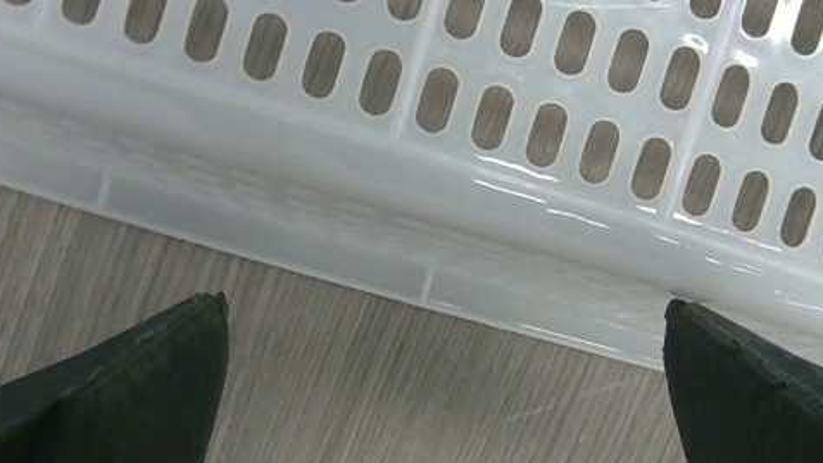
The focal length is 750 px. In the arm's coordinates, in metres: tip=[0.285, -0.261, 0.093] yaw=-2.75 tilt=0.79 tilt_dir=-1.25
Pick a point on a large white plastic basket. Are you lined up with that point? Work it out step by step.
Large white plastic basket: pixel (546, 66)
Where the gripper would land if lowered vertically: (428, 264)
Error right in the picture: about 0.016 m
Error up in the picture: about 0.047 m
Picture right, in the arm's axes = (cos(yaw), sin(yaw)) = (cos(-2.75), sin(-2.75)) = (-0.924, -0.382)
Picture up, in the arm's axes = (-sin(yaw), cos(yaw)) = (0.382, -0.924)
Move = error right * picture right + error up * picture up = 0.016 * (-0.924, -0.382) + 0.047 * (0.382, -0.924) = (0.003, -0.050) m
Goal = tip + move = (0.285, -0.261) + (0.003, -0.050) = (0.288, -0.311) m
Length of the move = sqrt(0.003^2 + (-0.050)^2) = 0.050 m
Lined up (within 0.02 m)? 0.050 >= 0.02, so no
